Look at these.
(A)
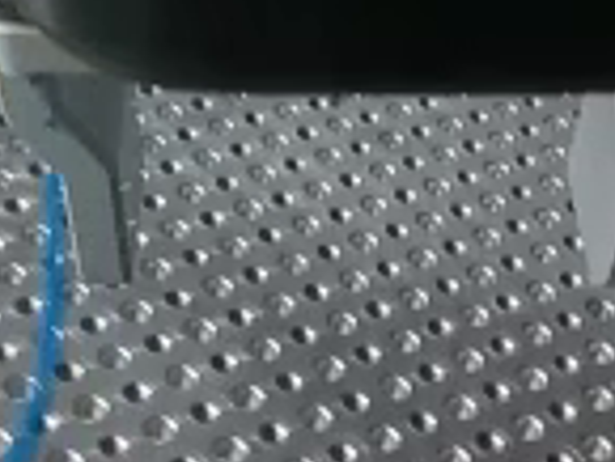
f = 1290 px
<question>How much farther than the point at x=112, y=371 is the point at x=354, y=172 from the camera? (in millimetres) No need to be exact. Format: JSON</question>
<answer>{"answer_mm": 87}</answer>
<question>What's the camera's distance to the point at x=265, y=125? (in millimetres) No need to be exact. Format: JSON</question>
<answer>{"answer_mm": 464}</answer>
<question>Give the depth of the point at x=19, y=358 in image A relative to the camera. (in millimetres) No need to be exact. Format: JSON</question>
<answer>{"answer_mm": 363}</answer>
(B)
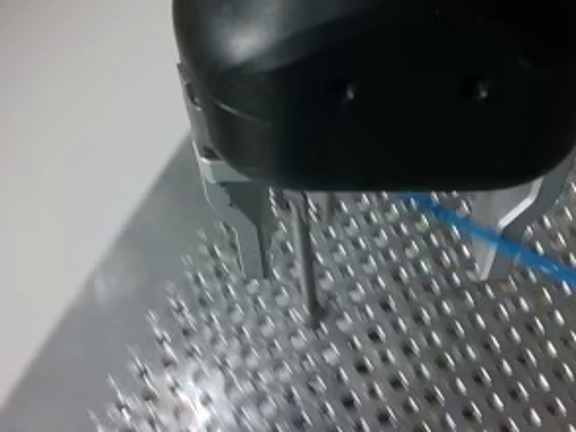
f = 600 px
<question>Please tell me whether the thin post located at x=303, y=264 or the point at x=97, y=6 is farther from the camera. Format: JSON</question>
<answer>{"answer": "point at x=97, y=6"}</answer>
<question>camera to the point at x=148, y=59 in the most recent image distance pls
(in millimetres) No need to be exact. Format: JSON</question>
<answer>{"answer_mm": 471}</answer>
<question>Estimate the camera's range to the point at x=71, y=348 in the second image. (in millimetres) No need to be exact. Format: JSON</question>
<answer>{"answer_mm": 345}</answer>
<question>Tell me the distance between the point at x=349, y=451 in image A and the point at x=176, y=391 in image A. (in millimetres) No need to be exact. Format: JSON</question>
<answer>{"answer_mm": 51}</answer>
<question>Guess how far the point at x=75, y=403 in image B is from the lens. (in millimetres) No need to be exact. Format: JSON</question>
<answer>{"answer_mm": 328}</answer>
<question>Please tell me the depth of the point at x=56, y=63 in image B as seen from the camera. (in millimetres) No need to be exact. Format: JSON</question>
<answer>{"answer_mm": 472}</answer>
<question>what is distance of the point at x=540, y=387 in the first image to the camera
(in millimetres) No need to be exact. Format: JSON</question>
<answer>{"answer_mm": 391}</answer>
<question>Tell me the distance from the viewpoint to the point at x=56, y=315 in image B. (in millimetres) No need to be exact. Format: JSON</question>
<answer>{"answer_mm": 358}</answer>
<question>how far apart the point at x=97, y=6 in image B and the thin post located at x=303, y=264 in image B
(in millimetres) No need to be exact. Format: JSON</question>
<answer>{"answer_mm": 327}</answer>
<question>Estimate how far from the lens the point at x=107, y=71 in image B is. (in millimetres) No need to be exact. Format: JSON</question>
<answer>{"answer_mm": 465}</answer>
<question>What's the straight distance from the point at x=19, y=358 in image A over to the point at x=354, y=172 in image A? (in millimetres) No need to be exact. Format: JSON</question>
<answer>{"answer_mm": 145}</answer>
